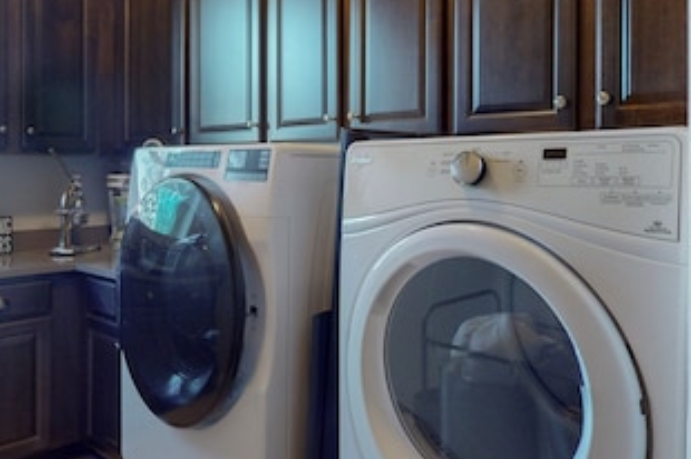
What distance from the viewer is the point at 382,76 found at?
1.91 m

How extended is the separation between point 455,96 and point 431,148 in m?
0.67

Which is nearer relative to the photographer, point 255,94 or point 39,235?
point 255,94

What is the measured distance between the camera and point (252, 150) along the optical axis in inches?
55.5

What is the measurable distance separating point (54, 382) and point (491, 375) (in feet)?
6.19

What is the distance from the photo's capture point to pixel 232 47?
231cm

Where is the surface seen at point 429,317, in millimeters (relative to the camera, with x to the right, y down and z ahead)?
(155, 167, 1243)

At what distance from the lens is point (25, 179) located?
279 centimetres

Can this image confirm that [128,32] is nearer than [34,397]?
No

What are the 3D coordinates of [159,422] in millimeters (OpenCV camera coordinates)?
(-504, 509, 1617)

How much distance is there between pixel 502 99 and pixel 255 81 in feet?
3.20

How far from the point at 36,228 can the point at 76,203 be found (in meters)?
0.36

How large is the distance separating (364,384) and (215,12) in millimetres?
1722

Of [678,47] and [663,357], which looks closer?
[663,357]

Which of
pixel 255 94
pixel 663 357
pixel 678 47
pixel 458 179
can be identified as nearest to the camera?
pixel 663 357

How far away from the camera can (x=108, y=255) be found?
261cm

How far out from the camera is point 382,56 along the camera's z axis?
1.91 meters

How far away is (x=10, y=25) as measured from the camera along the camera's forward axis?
7.81 ft

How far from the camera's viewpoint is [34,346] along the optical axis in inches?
90.2

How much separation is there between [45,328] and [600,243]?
6.88 ft

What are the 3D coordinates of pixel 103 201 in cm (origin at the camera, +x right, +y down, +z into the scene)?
(-131, -15, 311)

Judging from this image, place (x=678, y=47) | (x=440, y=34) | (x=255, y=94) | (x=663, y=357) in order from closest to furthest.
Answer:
(x=663, y=357) < (x=678, y=47) < (x=440, y=34) < (x=255, y=94)

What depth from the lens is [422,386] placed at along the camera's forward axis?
4.11 feet
